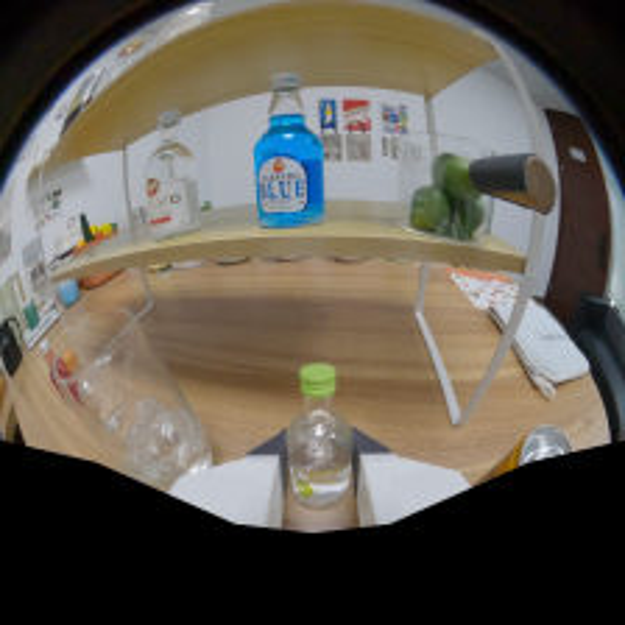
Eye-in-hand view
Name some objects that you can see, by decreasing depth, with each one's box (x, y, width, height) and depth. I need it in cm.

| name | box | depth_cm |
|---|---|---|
| wooden shelf | [53, 201, 472, 81] | 12.5 |
| clear glass liquor bottle | [145, 109, 56, 131] | 11.8 |
| blue liquor bottle | [254, 73, 70, 156] | 10.4 |
| green lime | [410, 184, 42, 48] | 10.1 |
| clear glass container | [399, 131, 95, 115] | 9.6 |
| green lime | [432, 153, 23, 34] | 8.7 |
| green lime | [441, 156, 39, 45] | 8.6 |

